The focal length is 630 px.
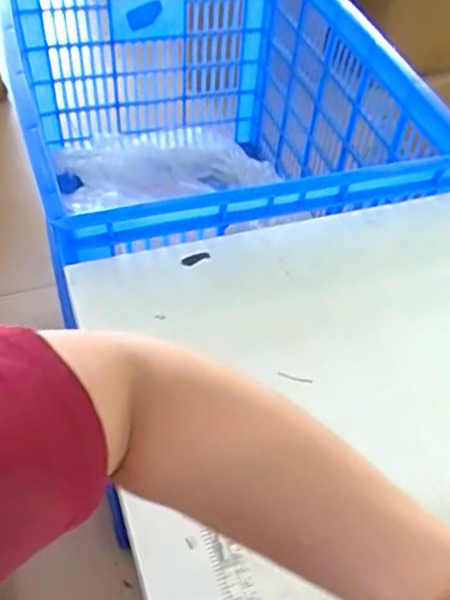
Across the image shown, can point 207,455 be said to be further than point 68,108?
No

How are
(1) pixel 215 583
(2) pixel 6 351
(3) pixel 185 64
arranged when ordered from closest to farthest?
(2) pixel 6 351, (1) pixel 215 583, (3) pixel 185 64

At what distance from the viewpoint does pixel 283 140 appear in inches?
49.10

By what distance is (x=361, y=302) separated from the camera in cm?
60.0

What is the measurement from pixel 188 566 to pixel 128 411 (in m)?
0.17

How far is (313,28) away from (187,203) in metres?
0.56

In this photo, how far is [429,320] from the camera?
0.59 metres

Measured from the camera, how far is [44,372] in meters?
0.27

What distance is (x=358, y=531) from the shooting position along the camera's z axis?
11.68 inches

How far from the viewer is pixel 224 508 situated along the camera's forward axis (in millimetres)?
305

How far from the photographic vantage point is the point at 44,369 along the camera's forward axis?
27.6 cm

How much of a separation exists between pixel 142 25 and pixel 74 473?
104.5 centimetres

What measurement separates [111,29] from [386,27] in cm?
136.9

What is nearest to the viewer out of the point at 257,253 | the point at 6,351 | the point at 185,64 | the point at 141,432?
the point at 6,351

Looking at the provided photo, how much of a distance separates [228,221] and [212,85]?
2.233 ft

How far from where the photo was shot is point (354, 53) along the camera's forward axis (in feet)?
3.00

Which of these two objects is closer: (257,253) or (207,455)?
(207,455)

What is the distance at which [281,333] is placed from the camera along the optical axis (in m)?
0.57

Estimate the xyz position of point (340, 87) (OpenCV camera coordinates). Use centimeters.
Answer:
(17.7, -32.6, 98.1)

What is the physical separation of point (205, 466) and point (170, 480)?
1.9 cm

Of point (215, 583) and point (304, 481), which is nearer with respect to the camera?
point (304, 481)

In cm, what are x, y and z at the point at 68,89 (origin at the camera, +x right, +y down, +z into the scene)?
(-28.4, -38.3, 117.0)

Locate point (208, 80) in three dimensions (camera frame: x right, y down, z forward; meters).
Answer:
(-0.032, -0.423, 1.238)
